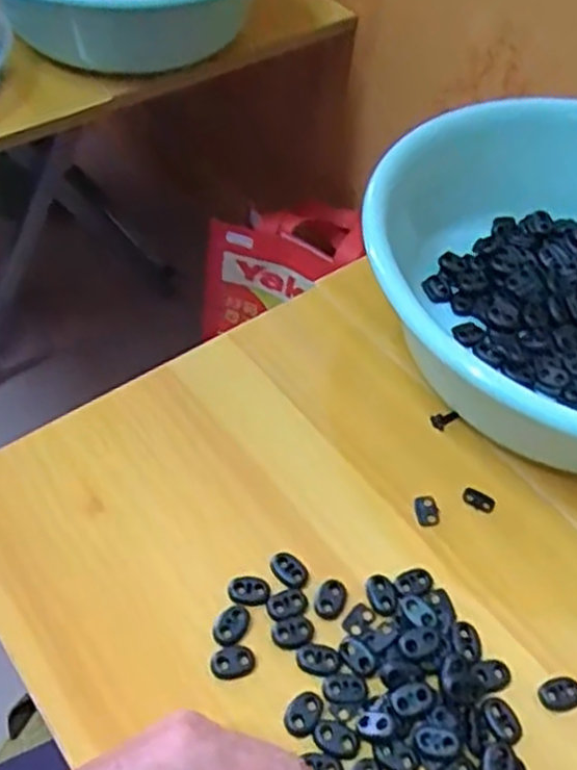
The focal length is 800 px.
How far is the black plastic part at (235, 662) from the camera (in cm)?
40.4
